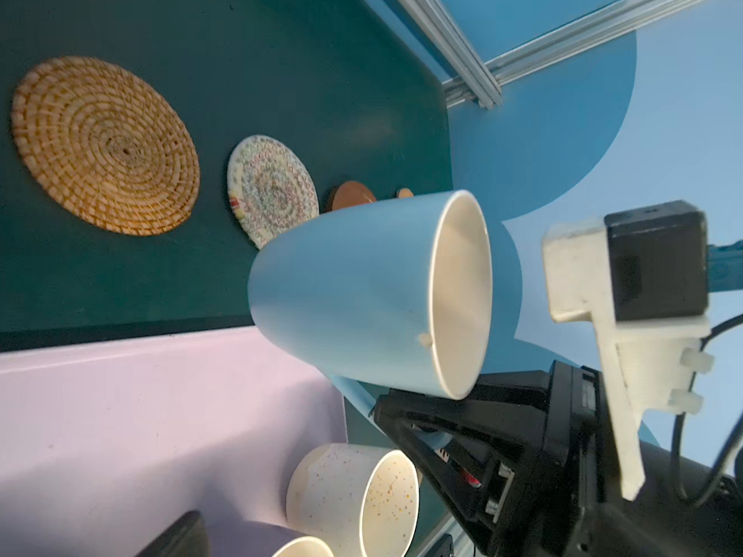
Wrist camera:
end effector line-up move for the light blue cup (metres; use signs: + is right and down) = -0.009, -0.027
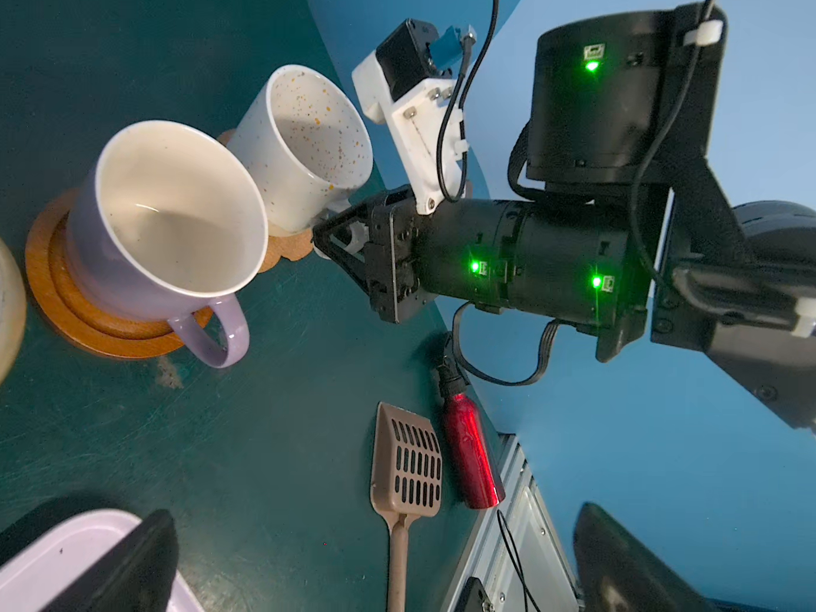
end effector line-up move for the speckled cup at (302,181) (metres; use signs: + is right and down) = -0.046, -0.031
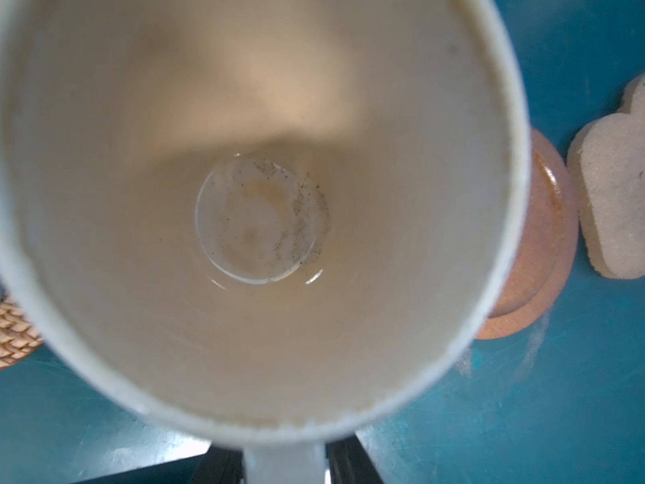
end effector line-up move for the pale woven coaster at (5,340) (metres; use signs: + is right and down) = -0.120, -0.009
